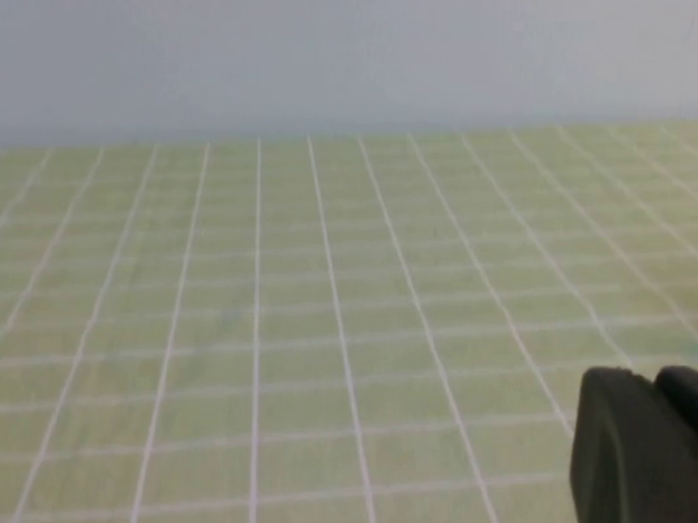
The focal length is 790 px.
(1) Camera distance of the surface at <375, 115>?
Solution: 797 mm
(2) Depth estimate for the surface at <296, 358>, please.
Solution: 443 mm
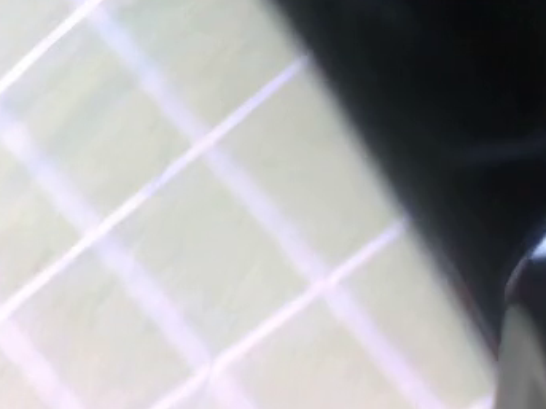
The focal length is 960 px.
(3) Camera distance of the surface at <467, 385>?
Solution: 252 mm
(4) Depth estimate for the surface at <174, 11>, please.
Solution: 254 mm
